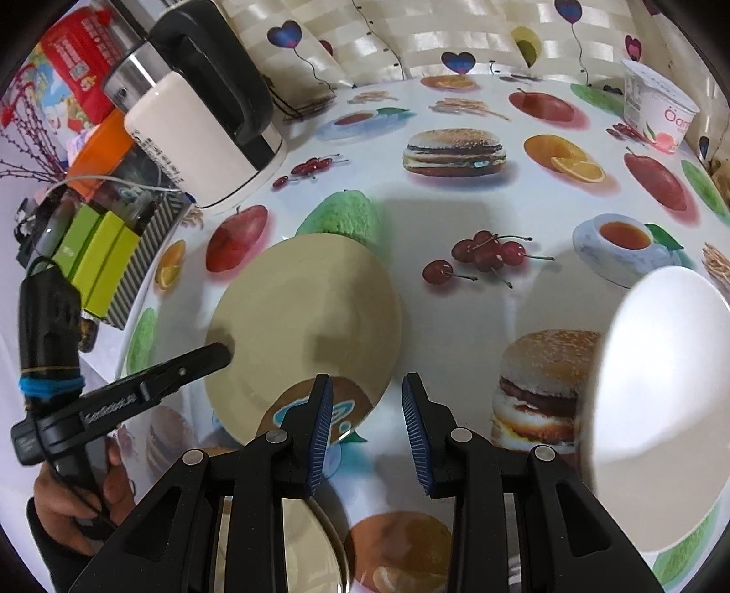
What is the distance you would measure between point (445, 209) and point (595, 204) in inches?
4.97

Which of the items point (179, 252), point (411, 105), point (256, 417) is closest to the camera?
point (256, 417)

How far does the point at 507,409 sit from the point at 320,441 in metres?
0.100

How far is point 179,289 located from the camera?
10.30 inches

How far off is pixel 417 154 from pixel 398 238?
0.328 feet

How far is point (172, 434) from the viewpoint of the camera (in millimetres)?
193

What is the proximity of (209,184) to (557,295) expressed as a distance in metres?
0.337

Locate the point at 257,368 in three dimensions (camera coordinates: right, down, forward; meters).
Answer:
(-0.072, 0.040, 0.177)

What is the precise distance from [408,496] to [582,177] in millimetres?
268

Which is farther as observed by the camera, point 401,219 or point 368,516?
point 401,219

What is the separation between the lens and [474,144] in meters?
0.212

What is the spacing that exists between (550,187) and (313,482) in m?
0.239

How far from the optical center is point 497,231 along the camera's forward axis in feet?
0.559

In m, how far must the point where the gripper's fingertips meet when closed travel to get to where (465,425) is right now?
0.057

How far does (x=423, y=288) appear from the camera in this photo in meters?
0.171

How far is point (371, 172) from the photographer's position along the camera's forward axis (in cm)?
23.2

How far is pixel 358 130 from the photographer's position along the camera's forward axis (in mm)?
274

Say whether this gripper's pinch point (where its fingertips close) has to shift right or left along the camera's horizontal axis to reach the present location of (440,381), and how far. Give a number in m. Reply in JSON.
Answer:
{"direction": "right", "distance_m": 0.040}

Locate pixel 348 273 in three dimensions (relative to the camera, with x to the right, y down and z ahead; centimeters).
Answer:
(-1.0, -2.3, 17.4)

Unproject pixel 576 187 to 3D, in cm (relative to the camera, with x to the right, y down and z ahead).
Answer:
(17.0, -9.8, 16.1)

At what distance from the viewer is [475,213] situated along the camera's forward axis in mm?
181

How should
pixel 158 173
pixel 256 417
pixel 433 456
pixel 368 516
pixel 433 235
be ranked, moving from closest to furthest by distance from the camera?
pixel 433 456 < pixel 368 516 < pixel 256 417 < pixel 433 235 < pixel 158 173

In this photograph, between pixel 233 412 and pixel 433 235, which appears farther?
pixel 433 235

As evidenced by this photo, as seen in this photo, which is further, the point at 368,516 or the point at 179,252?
the point at 179,252

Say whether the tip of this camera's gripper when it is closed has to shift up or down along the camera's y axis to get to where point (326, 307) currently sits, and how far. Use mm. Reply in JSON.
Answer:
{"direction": "up", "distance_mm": 38}

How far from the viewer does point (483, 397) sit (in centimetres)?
13.5

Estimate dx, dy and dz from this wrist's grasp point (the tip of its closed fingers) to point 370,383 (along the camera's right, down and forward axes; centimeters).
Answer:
(0.2, 0.1, 1.2)
